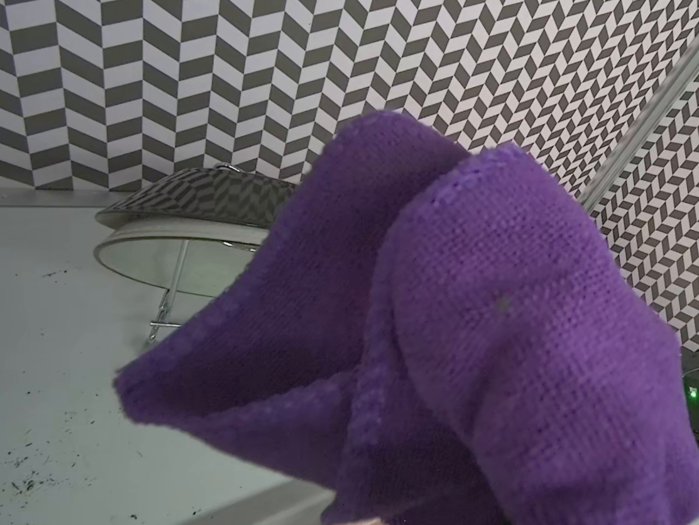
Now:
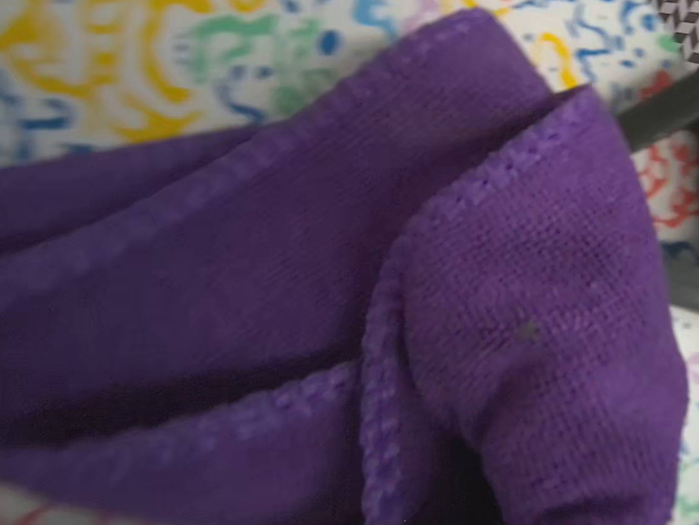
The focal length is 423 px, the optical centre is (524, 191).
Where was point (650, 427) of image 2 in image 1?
moved
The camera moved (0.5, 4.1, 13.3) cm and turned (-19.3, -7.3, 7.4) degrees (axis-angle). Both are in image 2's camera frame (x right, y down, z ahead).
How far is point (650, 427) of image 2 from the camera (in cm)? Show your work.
Same point in image 1: it moved, so can't triangulate
Depth by eye ~ 6.8 cm
